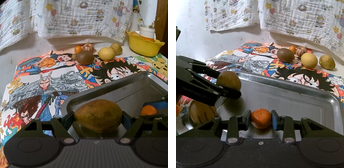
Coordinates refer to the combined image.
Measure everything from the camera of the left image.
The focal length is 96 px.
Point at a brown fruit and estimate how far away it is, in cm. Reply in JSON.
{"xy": [98, 115], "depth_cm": 12.3}
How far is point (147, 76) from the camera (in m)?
0.290
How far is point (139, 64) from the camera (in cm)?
35.4
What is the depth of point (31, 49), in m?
0.321
